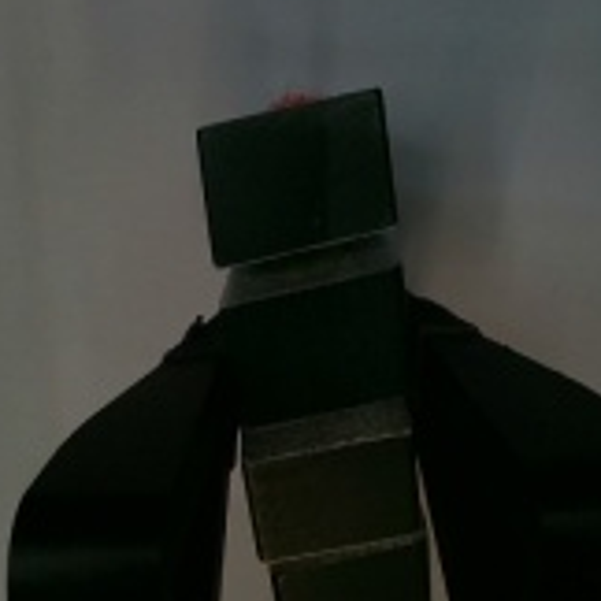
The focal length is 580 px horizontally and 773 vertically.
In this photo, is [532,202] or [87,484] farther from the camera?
[532,202]

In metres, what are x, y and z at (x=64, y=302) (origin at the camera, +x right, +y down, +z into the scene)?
(-0.085, 0.000, 0.208)

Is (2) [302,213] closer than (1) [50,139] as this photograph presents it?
Yes

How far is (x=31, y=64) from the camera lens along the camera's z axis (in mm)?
189

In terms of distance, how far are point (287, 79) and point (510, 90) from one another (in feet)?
0.215

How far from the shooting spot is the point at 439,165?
17.5cm

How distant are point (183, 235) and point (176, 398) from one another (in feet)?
0.336

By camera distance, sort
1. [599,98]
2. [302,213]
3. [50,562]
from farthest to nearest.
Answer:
[599,98]
[302,213]
[50,562]

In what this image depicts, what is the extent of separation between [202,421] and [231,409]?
1.7cm

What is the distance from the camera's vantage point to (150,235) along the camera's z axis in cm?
19.6

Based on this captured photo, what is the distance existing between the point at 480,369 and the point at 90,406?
0.527 feet

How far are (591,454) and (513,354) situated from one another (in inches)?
1.18

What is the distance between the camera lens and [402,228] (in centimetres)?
18.1

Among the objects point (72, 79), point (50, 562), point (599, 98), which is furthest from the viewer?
point (72, 79)

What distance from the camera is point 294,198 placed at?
0.108 meters

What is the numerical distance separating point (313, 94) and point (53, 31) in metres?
0.088

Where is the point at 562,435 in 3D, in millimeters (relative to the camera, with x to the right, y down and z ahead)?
(36, 14, 82)

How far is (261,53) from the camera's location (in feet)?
0.576

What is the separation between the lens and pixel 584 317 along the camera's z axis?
178 mm

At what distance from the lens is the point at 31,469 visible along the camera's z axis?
0.229 m

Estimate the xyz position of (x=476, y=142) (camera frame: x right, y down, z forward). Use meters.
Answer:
(0.052, -0.035, 0.171)

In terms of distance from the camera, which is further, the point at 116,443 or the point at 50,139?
the point at 50,139

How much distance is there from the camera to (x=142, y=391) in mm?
100
